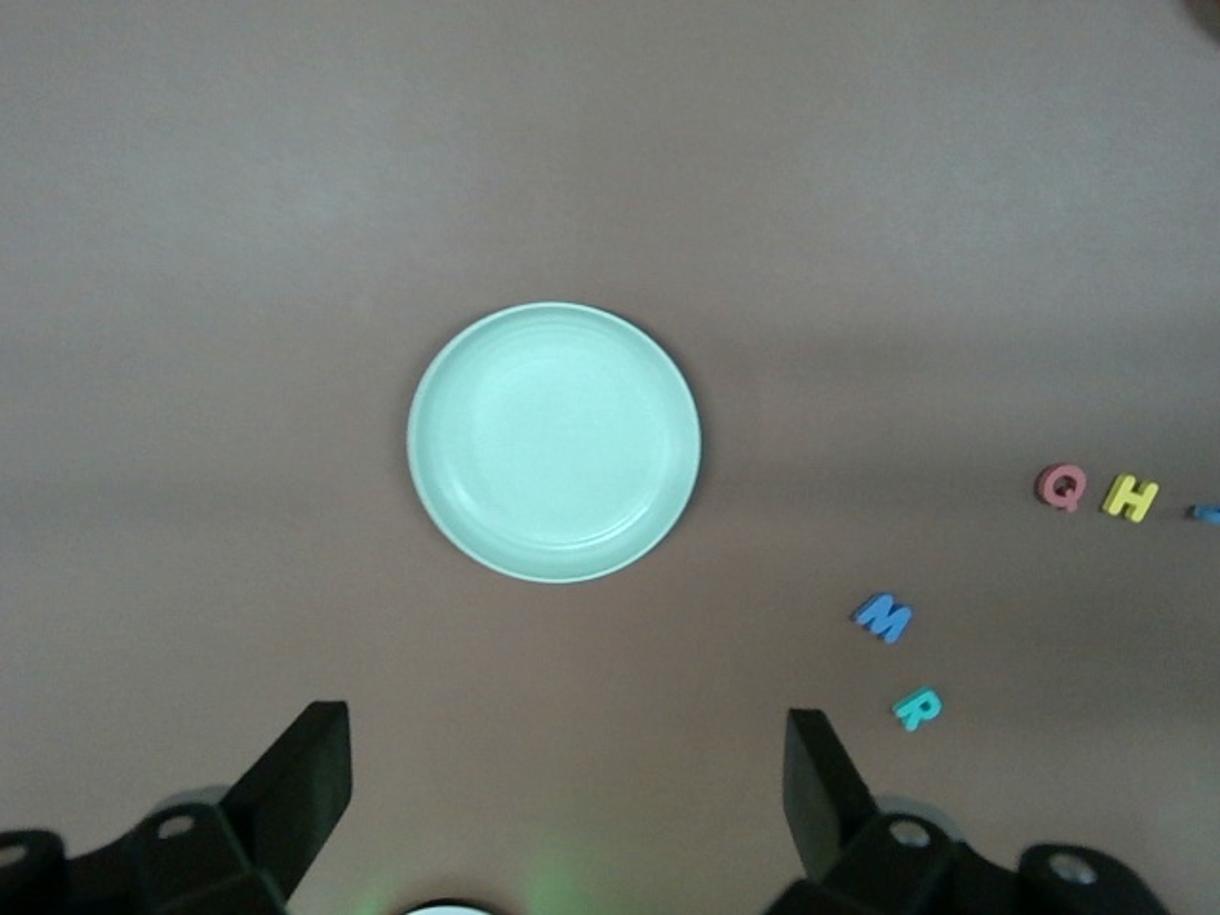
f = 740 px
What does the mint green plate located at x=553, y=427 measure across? Approximately 7.9 inches.
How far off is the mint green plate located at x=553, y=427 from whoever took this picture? That's 20.8 inches.
